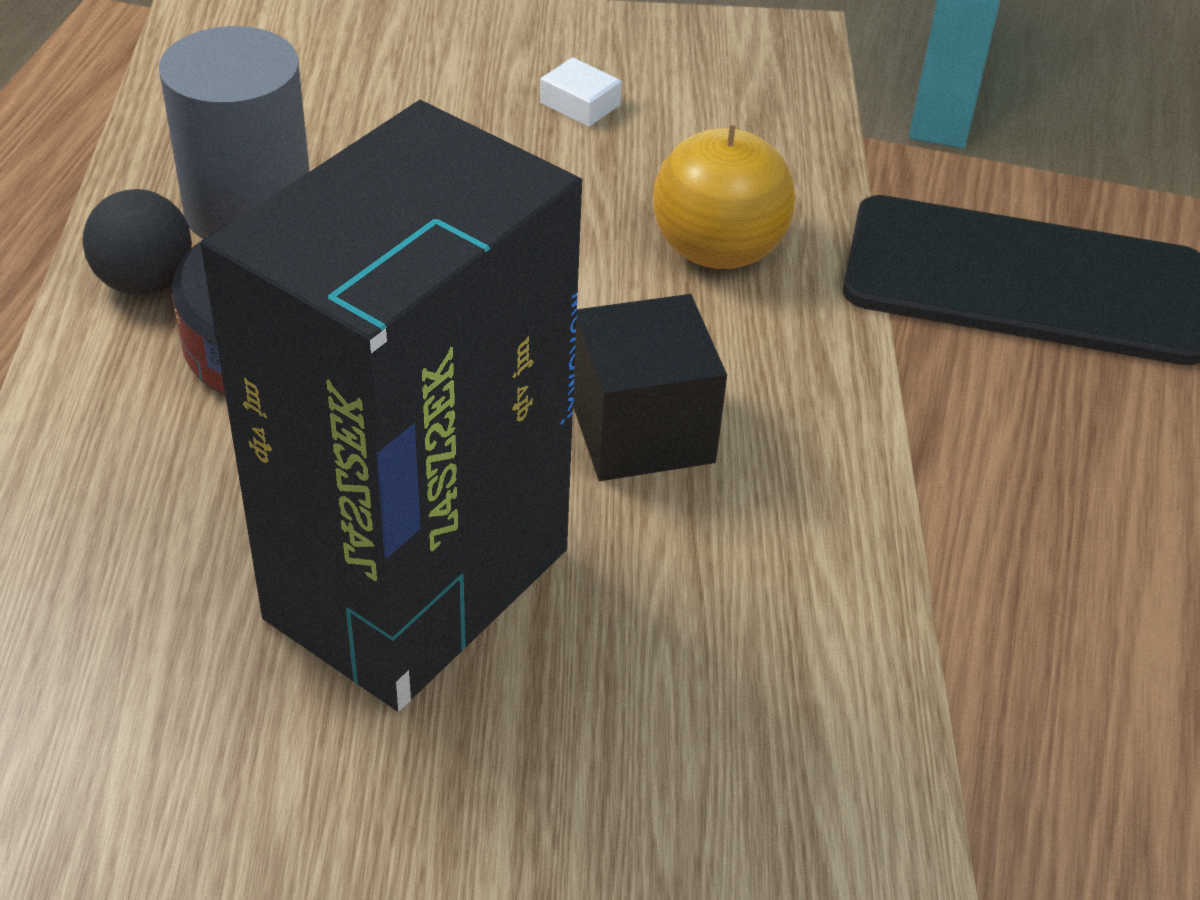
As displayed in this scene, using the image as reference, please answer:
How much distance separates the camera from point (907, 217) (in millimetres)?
737

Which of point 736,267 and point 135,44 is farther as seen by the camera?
point 135,44

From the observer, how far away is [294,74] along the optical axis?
2.234ft

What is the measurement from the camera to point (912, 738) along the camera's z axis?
0.55 metres

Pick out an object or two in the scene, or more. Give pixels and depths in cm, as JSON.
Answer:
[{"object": "block", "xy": [647, 387], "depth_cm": 60.0}, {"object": "cylinder", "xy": [233, 121], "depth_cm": 67.1}]

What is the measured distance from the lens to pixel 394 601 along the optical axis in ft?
1.68

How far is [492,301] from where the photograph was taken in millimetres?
477

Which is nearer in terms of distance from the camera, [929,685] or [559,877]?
[559,877]

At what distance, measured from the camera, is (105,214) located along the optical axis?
2.181 feet

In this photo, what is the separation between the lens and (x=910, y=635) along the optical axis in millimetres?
584

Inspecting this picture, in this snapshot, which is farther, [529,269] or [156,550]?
[156,550]

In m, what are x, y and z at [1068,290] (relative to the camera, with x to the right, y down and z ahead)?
(0.197, -0.067, 0.706)

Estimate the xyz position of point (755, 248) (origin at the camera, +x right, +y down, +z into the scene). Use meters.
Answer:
(0.064, -0.083, 0.694)

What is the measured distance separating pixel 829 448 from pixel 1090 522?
10.1 cm

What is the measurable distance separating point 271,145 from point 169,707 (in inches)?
9.81

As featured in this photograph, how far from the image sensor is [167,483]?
2.034 feet

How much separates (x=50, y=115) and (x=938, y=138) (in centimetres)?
145.9

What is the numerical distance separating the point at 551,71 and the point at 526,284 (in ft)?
1.08
